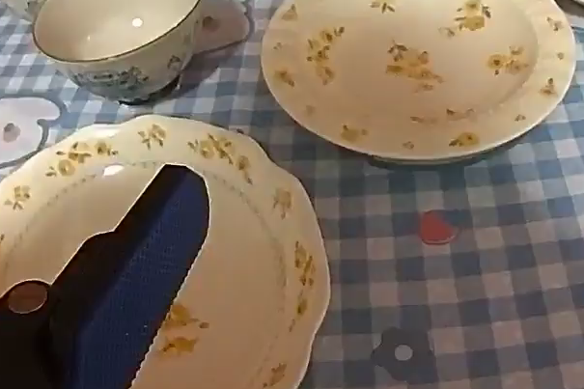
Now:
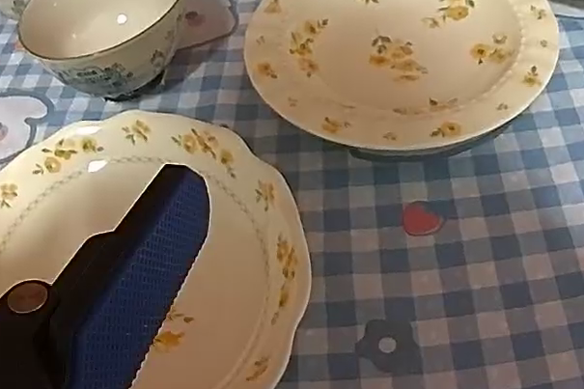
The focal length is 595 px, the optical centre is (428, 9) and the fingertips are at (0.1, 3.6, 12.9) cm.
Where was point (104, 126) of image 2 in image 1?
[120, 130]
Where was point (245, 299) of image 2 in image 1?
[261, 306]
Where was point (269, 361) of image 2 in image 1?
[287, 368]
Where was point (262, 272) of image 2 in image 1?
[277, 279]
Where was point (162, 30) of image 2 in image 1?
[180, 35]
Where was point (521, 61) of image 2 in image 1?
[538, 72]
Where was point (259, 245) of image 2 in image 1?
[275, 251]
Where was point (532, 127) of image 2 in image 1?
[547, 138]
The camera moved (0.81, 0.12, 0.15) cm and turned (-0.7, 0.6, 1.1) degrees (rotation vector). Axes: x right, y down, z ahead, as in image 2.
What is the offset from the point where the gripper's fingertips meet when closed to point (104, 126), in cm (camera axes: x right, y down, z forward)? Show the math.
Same point in image 1: (120, 130)
Lens distortion: too large to triangulate
Depth by eye ≈ 31.2 cm
Right of the camera ≈ -19.3 cm
Down from the camera ≈ 7.0 cm
Offset = (right, down, depth) - fingertips = (-19.3, 7.0, 31.2) - (0.1, 3.6, 12.9) = (-19.4, 3.4, 18.3) cm
Between the fingers? no
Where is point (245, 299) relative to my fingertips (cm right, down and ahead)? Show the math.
Same point in image 1: (261, 306)
Lens distortion: too large to triangulate
Depth by eye ≈ 25.5 cm
Right of the camera ≈ -8.9 cm
Down from the camera ≈ 14.1 cm
Offset = (right, down, depth) - fingertips = (-8.9, 14.1, 25.5) - (0.1, 3.6, 12.9) = (-9.0, 10.5, 12.6) cm
Between the fingers? no
